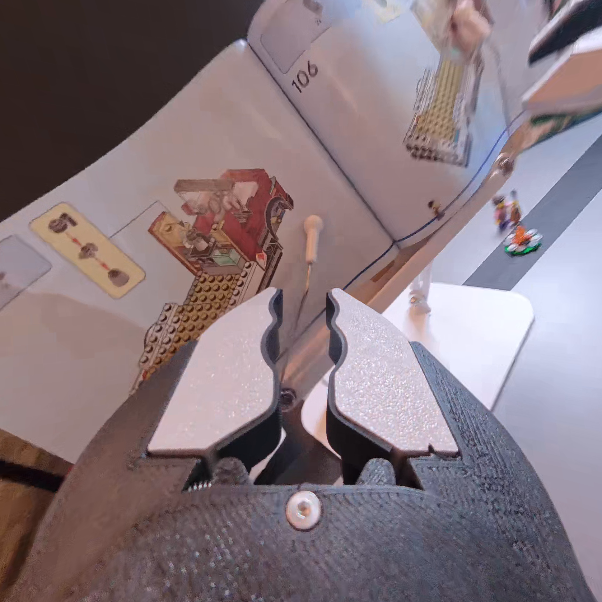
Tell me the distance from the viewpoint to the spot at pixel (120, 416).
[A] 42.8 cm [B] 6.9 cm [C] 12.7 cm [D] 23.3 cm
[B] 6.9 cm
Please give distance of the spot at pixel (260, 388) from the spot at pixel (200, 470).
2.3 cm
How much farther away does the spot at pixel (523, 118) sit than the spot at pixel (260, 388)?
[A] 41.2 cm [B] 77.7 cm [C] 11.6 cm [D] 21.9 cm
[C] 11.6 cm
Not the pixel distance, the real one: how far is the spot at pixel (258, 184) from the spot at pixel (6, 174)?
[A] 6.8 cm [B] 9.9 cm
[B] 9.9 cm
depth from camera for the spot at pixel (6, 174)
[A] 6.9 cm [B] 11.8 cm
[B] 11.8 cm
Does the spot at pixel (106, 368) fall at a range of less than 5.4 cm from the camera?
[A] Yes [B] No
[B] No
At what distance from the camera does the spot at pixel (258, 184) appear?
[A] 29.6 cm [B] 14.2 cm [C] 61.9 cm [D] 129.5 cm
[B] 14.2 cm
